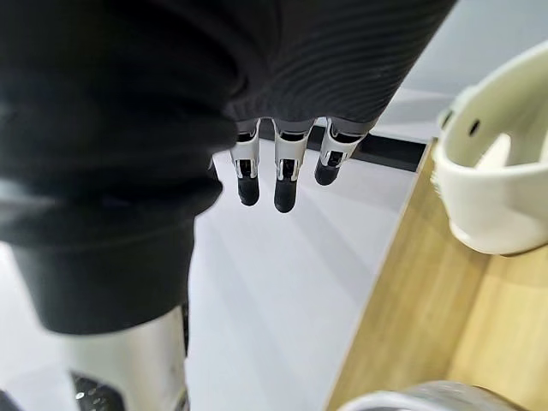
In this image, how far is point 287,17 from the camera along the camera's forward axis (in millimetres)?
45

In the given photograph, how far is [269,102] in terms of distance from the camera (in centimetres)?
7.3

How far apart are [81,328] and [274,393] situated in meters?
0.323

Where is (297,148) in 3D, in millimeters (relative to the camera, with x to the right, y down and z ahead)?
(16, -35, 134)

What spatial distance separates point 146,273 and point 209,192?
2.1cm

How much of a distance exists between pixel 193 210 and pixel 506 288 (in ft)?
0.661

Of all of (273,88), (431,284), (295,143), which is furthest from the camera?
(431,284)

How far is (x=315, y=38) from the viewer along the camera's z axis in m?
0.051

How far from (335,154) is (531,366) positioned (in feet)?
0.463

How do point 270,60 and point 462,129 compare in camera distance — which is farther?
point 462,129

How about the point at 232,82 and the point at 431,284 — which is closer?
the point at 232,82

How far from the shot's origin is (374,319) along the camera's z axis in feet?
0.782

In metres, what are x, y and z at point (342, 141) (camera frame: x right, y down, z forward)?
(0.036, -0.034, 0.121)

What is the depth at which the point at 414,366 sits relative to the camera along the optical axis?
0.218 m

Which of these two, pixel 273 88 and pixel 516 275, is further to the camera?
pixel 516 275

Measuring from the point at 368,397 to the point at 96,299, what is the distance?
149mm

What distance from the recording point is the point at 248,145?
12.6 cm

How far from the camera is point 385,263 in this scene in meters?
0.245

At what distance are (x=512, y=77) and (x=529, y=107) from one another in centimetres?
2.1

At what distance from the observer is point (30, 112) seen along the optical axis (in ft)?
0.113

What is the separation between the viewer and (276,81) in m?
0.063

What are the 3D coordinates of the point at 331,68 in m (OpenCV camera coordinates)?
(0.015, -0.034, 0.060)

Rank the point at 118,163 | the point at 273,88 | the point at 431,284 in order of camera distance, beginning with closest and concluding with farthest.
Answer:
the point at 118,163 → the point at 273,88 → the point at 431,284
